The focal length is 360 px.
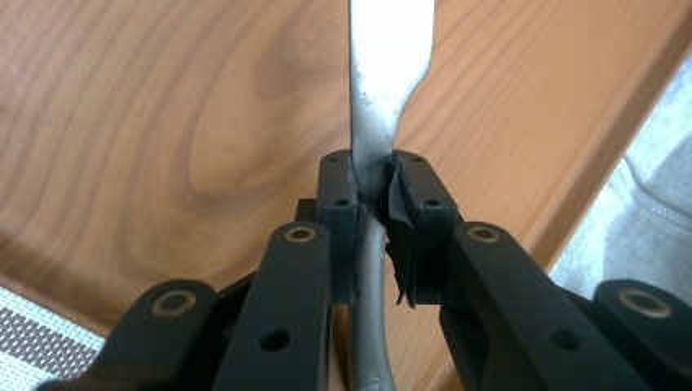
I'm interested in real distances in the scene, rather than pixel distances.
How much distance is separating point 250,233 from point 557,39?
0.167 metres

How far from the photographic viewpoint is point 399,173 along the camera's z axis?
0.314 feet

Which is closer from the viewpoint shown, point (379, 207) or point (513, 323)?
point (513, 323)

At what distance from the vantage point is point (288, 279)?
61 millimetres

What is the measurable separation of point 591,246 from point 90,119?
25.2cm

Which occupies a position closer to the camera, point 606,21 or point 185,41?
point 185,41

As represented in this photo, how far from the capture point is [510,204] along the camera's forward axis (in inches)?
6.59

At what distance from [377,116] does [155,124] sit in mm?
71

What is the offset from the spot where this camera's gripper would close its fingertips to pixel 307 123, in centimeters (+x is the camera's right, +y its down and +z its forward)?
(-2.4, -2.9, 1.8)

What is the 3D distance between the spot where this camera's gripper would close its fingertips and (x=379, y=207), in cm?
1.2

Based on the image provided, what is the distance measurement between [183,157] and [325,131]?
0.164 ft

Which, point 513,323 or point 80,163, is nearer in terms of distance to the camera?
point 513,323

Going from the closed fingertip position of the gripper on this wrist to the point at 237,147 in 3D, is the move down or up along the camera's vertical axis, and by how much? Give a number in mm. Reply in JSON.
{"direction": "up", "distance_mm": 19}

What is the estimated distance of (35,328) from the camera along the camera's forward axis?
107mm

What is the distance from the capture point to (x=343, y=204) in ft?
0.269

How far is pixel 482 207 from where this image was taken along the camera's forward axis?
0.530 ft

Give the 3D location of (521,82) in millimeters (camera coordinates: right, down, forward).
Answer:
(81, -53, 163)

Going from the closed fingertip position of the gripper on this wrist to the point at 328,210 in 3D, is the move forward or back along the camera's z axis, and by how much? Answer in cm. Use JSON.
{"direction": "back", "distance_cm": 3.3}

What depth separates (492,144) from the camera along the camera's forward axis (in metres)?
0.161

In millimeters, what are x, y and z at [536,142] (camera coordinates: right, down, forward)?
(91, -26, 170)

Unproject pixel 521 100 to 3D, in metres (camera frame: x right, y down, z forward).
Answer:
(0.082, -0.045, 0.164)

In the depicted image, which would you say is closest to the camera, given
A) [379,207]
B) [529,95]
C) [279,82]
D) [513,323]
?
[513,323]

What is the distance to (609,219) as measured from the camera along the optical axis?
211 millimetres

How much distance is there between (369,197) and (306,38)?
67 millimetres

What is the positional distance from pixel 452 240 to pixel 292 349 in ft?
0.139

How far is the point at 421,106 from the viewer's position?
0.146 metres

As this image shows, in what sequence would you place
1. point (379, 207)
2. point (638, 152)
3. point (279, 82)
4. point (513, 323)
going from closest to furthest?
point (513, 323) < point (379, 207) < point (279, 82) < point (638, 152)
